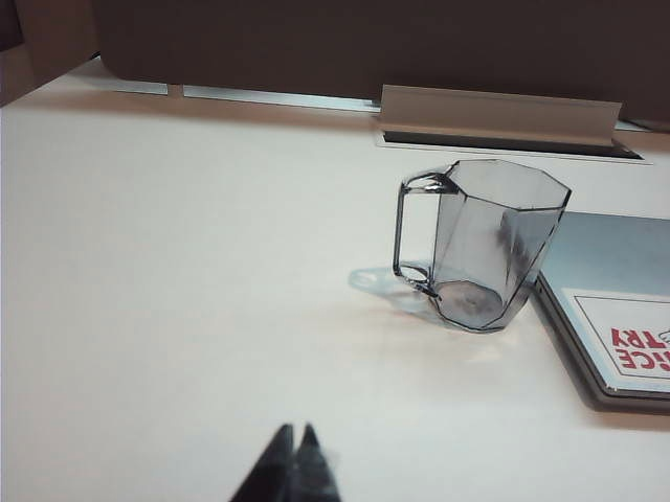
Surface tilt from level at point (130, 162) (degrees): 0 deg
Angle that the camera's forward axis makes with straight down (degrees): 57 deg
